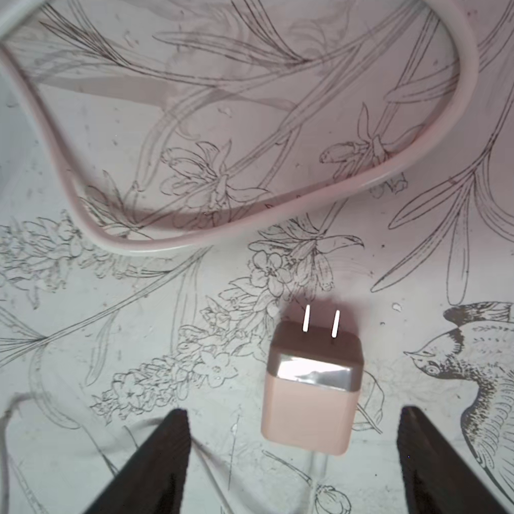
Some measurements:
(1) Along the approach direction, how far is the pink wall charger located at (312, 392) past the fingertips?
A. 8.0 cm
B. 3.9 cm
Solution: B.
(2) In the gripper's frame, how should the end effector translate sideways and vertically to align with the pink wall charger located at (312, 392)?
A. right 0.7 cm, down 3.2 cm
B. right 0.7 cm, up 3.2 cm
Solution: A.
